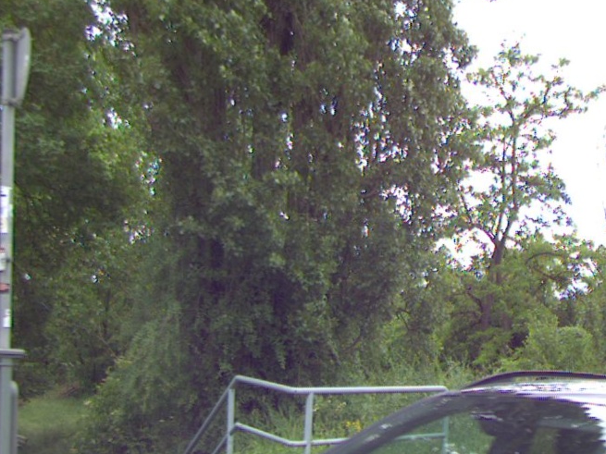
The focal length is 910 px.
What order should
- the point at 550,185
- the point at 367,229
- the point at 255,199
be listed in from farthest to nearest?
the point at 550,185
the point at 367,229
the point at 255,199

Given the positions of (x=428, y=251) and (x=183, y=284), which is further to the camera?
(x=428, y=251)

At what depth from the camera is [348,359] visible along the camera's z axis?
12185 mm

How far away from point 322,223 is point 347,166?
0.91 meters

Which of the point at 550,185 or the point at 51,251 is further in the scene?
the point at 550,185

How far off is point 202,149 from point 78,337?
99.3 ft

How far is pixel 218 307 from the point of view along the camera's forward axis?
38.3ft

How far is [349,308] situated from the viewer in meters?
12.1

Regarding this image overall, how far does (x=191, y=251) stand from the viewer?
37.6 ft

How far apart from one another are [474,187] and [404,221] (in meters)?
16.8

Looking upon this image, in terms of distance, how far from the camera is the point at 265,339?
11650mm

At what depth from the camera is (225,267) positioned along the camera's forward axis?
11132mm

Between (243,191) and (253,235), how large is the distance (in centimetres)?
60

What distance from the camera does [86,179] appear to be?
1293 centimetres

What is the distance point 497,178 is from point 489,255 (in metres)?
2.84

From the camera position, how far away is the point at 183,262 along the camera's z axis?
434 inches

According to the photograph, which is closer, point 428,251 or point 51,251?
point 428,251

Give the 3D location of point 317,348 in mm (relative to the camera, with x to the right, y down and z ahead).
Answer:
(191, 1514, 11822)

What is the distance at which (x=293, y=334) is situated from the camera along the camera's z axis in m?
11.3

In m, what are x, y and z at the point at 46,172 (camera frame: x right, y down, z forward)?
(-3.93, -0.78, 14.47)

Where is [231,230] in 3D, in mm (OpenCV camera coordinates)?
(-820, 51, 10736)

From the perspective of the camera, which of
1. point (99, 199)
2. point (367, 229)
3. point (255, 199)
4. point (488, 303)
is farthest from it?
point (488, 303)

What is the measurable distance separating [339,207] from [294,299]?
1.22 meters
